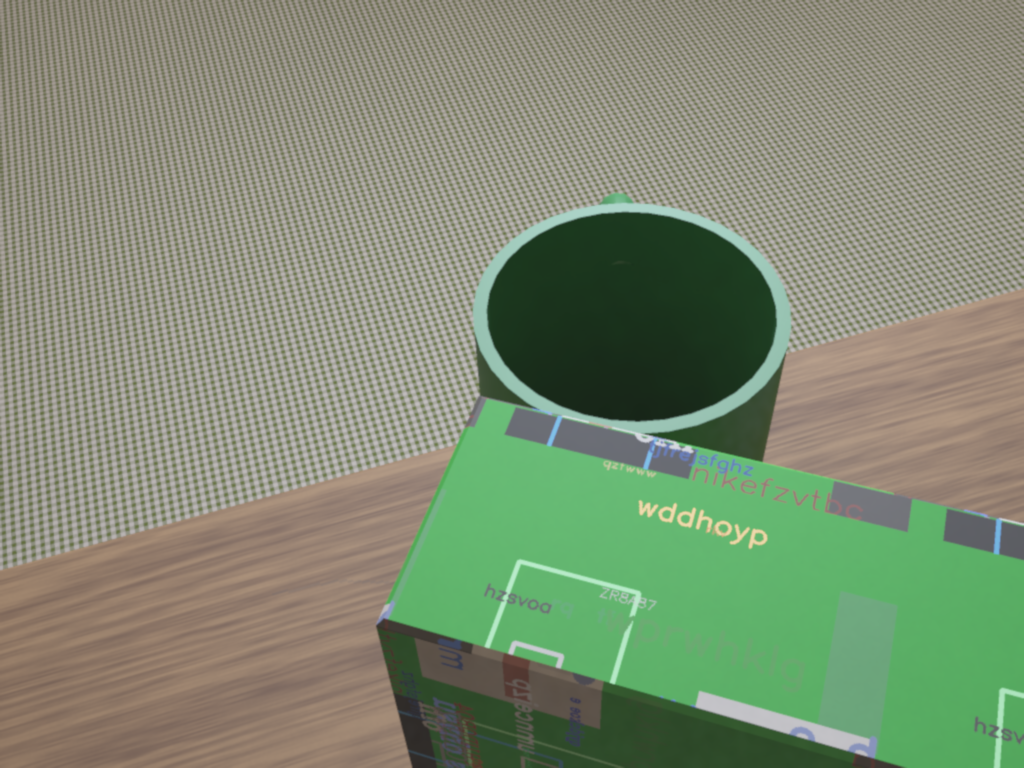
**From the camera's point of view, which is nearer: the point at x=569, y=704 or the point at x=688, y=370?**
the point at x=569, y=704

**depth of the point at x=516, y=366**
29.8cm

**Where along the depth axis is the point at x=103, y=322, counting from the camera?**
134.6cm

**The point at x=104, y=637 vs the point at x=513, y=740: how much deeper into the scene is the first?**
17.9cm

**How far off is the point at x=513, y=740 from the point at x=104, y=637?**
21.3cm

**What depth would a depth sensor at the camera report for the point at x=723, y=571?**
13.8cm

